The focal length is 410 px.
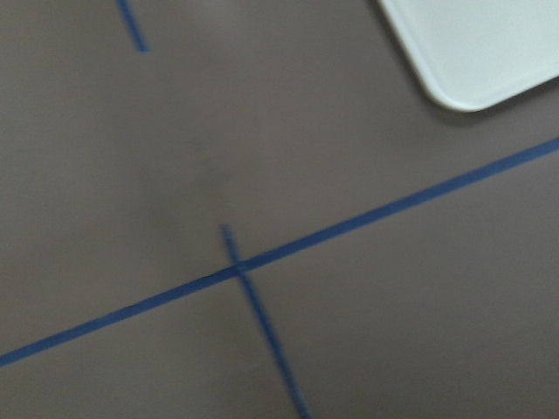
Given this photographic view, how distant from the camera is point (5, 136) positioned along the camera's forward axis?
36.0 cm

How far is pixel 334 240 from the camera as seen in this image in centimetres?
33.7

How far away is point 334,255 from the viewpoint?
33.7 cm

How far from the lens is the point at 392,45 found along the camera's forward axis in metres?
0.339

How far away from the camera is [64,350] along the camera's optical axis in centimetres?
35.0

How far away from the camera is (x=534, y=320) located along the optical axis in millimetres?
325

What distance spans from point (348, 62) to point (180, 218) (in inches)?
7.64

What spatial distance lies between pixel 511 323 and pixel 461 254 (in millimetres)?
68

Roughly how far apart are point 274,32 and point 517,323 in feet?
1.026

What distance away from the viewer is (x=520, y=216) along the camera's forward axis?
0.329 metres

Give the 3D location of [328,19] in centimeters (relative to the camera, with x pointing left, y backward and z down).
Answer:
(-4.1, -34.4, -16.3)

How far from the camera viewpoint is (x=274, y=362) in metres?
0.337

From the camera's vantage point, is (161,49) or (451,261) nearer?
(451,261)

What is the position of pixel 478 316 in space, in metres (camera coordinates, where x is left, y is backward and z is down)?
(-0.160, -0.328, 0.085)

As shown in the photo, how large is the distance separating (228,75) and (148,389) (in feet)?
0.907

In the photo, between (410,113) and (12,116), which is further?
(12,116)

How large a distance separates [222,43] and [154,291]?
220 millimetres

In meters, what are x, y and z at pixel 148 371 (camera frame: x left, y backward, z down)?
(0.111, -0.344, 0.135)

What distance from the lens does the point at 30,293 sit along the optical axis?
35.4 centimetres

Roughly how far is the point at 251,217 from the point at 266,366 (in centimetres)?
12.4
